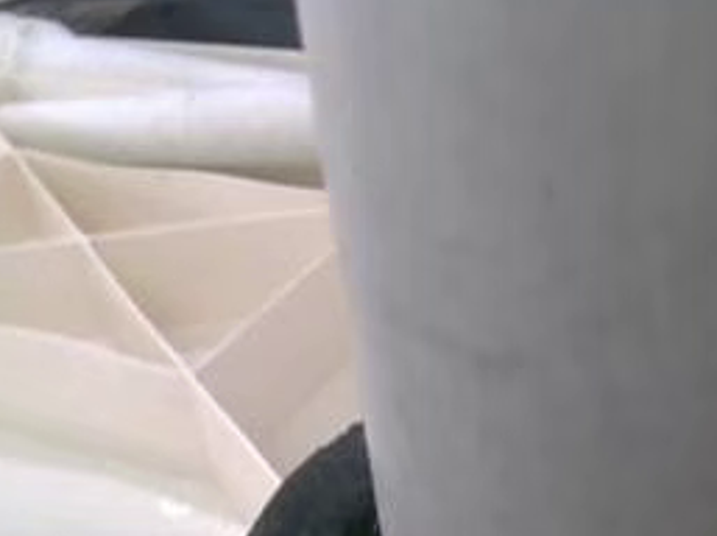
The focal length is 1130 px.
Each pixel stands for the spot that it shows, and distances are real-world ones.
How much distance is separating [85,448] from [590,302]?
19.6 centimetres

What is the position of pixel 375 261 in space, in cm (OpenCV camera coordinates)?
(0.1, 0.0, 5.8)

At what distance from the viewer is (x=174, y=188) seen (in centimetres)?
31.8

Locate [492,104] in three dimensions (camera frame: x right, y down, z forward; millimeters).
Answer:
(6, -7, 51)

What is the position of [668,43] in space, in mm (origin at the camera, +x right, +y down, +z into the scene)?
(13, -10, 47)

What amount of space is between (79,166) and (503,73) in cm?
29.4

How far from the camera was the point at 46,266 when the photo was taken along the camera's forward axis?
0.30 meters

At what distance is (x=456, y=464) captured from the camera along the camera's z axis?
5.6 centimetres

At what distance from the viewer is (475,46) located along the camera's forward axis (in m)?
0.05

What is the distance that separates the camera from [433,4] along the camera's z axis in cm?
5.1

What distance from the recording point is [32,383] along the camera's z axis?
0.25 metres

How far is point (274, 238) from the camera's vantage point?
0.29m

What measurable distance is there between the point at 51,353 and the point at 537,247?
216 mm

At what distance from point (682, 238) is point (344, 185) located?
0.02 m

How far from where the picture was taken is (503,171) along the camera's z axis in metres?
0.05

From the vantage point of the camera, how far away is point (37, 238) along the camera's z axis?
1.045 feet

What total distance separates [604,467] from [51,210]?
0.29m
